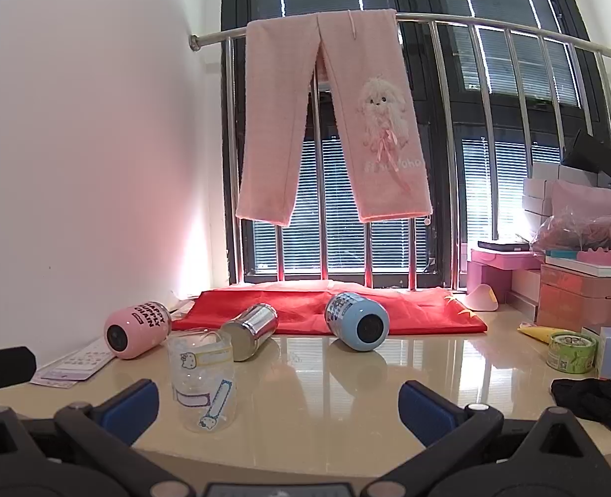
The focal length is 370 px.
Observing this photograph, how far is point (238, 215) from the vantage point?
105.8 cm

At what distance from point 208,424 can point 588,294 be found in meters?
0.588

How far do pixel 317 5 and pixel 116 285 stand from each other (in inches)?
46.07

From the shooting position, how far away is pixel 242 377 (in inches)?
18.86

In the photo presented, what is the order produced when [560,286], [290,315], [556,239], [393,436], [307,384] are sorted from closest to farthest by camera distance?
1. [393,436]
2. [307,384]
3. [560,286]
4. [556,239]
5. [290,315]

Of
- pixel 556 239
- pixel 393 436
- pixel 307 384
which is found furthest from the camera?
pixel 556 239

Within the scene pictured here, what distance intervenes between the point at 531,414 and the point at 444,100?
92.9 cm

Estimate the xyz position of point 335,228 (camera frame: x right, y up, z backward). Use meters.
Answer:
(0.089, 0.060, -1.110)

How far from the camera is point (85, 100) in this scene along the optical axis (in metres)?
0.611

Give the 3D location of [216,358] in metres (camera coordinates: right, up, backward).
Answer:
(-0.082, -0.102, -0.325)

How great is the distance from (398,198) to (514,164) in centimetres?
43.4

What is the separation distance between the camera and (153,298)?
87.0cm

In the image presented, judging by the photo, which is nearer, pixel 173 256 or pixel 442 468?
pixel 442 468

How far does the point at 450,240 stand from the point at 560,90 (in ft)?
2.372

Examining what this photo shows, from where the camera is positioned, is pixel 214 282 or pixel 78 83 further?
pixel 214 282

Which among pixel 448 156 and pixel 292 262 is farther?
pixel 292 262

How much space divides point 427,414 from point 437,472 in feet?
0.168

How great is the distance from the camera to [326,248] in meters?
1.093

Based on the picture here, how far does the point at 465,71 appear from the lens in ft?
3.391

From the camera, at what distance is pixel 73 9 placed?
525 mm

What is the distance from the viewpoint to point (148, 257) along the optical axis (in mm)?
858

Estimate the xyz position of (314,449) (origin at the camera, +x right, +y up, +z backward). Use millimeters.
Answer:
(10, -183, -303)

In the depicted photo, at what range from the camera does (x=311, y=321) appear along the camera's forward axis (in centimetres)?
73.1
